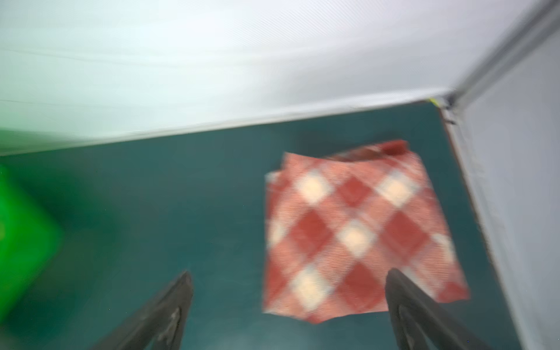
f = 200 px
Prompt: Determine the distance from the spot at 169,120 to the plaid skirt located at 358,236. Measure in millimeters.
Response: About 402 mm.

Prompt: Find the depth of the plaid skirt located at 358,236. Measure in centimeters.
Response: About 28.5 cm.

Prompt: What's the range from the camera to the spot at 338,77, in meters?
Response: About 0.332 m.

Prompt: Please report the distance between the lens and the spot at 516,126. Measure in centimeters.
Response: About 27.7 cm.

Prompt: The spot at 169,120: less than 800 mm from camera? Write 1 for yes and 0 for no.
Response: 1

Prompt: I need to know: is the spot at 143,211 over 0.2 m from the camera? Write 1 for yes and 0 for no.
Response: 1

